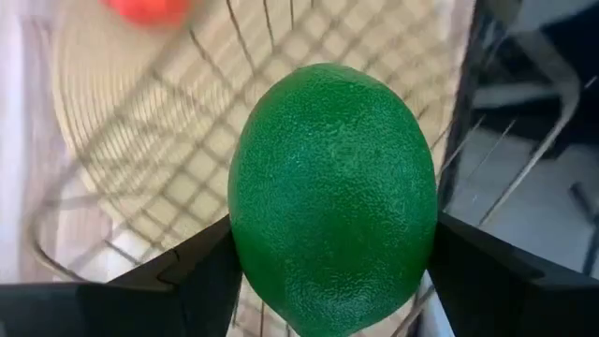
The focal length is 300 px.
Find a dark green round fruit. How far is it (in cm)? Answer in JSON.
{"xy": [333, 196], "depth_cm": 7.6}
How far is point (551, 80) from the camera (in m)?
0.337
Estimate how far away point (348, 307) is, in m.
0.085
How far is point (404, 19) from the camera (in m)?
0.298
